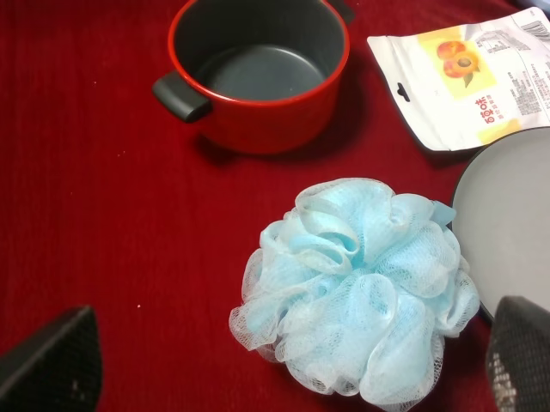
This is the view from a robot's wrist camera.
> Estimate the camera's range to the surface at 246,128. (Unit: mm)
roughly 416 millimetres
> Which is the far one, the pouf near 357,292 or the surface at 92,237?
the surface at 92,237
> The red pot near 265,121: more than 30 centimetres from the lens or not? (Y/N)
Y
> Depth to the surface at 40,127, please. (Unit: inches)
roughly 18.3 inches
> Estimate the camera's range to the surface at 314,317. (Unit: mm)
roughly 278 millimetres
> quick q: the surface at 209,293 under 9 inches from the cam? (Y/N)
N
